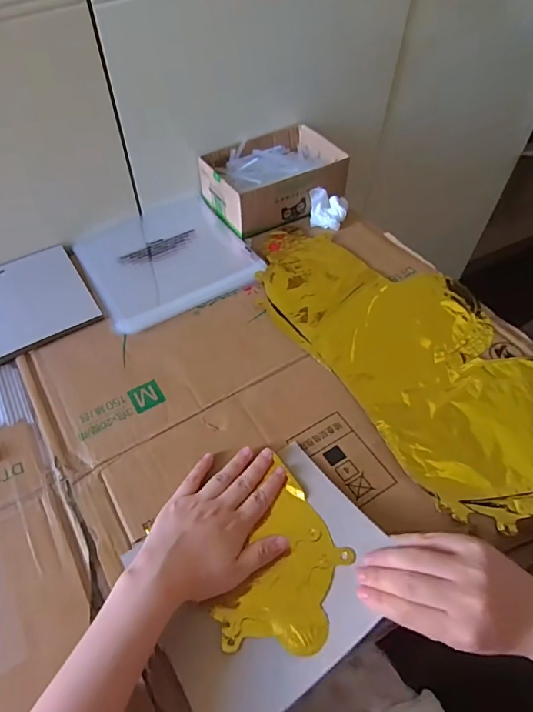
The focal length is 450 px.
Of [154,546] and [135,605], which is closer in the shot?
[135,605]

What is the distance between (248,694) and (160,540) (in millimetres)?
123

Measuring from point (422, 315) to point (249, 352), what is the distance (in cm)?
21.6

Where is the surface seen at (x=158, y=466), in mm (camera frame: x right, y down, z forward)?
(-107, 110, 430)

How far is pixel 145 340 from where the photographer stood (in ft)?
1.730

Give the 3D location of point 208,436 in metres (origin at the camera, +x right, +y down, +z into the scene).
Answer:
(-0.060, 0.083, 0.451)

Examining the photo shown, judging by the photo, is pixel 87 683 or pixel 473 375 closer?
pixel 87 683

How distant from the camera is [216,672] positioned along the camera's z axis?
12.74 inches

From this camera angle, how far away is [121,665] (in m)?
0.290

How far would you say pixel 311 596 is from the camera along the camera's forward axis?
35.2 centimetres

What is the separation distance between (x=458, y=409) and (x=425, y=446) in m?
0.062

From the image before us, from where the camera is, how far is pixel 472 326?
549mm

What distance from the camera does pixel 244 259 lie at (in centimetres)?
61.6

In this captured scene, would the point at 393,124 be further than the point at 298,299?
Yes

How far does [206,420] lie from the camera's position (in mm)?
461

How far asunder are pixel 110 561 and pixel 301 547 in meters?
0.167

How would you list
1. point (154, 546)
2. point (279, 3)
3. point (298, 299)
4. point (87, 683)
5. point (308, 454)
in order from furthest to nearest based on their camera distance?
point (279, 3), point (298, 299), point (308, 454), point (154, 546), point (87, 683)

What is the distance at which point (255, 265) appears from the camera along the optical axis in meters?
0.605

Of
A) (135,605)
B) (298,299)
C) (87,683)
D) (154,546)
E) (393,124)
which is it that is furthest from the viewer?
(393,124)

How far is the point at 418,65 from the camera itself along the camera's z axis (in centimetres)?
143.5

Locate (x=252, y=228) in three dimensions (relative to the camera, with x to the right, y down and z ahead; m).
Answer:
(-0.021, -0.181, 0.643)

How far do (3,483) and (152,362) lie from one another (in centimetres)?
19.5

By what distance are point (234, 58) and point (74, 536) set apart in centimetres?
68.1
